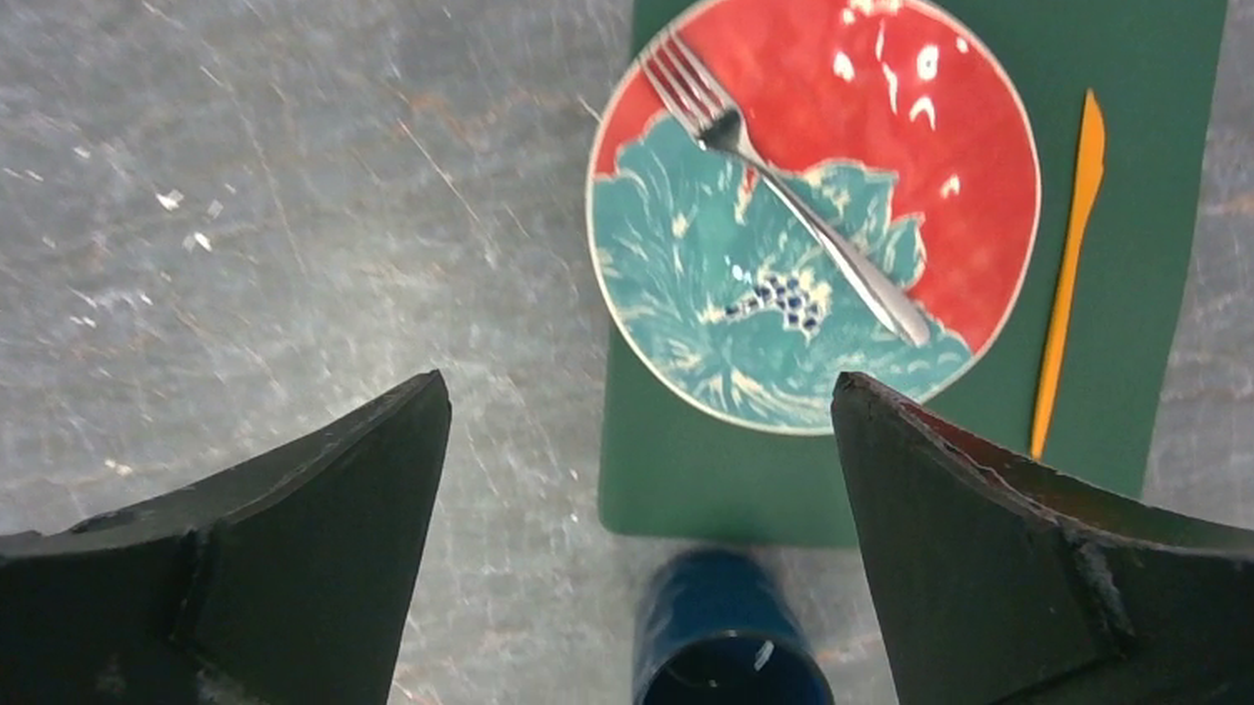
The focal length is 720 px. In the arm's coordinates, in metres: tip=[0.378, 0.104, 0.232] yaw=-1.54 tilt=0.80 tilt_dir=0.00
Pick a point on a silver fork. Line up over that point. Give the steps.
Silver fork: at (701, 105)
Where the gripper would land: (629, 307)
Offset right in the image ~ 0.034 m
Offset up in the image ~ 0.095 m
Image right, in the arm's axes = (cos(yaw), sin(yaw)) = (cos(-1.54), sin(-1.54)) = (0.031, -1.000)
Image up, in the arm's axes = (-sin(yaw), cos(yaw)) = (1.000, 0.031)
Move = offset right * image right + offset up * image up = 0.034 * (0.031, -1.000) + 0.095 * (1.000, 0.031) = (0.096, -0.031) m
Target = tip + move = (0.378, 0.104) + (0.096, -0.031) = (0.474, 0.073) m
Distance to move = sqrt(0.096**2 + (-0.031)**2) = 0.101 m
Lined up before the move (within 0.02 m)? 0.101 >= 0.02, so no
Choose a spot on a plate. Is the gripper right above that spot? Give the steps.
Plate: at (872, 92)
Where the gripper would land: (629, 307)
Offset right in the image ~ 0.117 m
Offset up in the image ~ 0.102 m
Image right, in the arm's axes = (cos(yaw), sin(yaw)) = (cos(-1.54), sin(-1.54)) = (0.031, -1.000)
Image up, in the arm's axes = (-sin(yaw), cos(yaw)) = (1.000, 0.031)
Move = offset right * image right + offset up * image up = 0.117 * (0.031, -1.000) + 0.102 * (1.000, 0.031) = (0.106, -0.114) m
Target = tip + move = (0.378, 0.104) + (0.106, -0.114) = (0.484, -0.010) m
Distance to move = sqrt(0.106**2 + (-0.114)**2) = 0.156 m
Lined up (within 0.02 m)? 0.156 >= 0.02, so no
